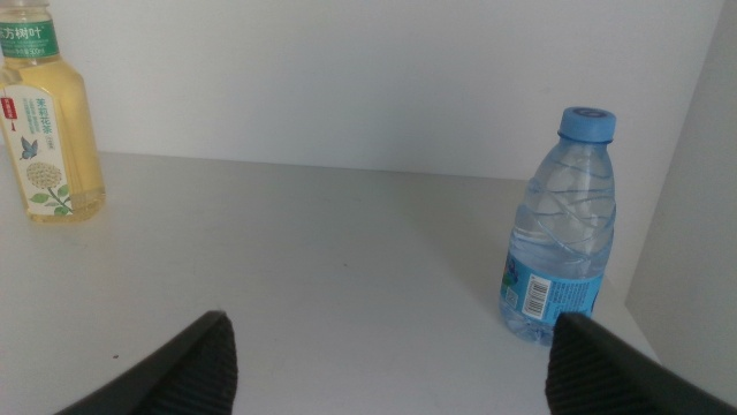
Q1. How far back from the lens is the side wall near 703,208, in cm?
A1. 57

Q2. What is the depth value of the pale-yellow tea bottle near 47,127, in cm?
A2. 44

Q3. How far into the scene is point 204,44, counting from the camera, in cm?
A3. 58

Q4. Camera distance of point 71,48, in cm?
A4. 59

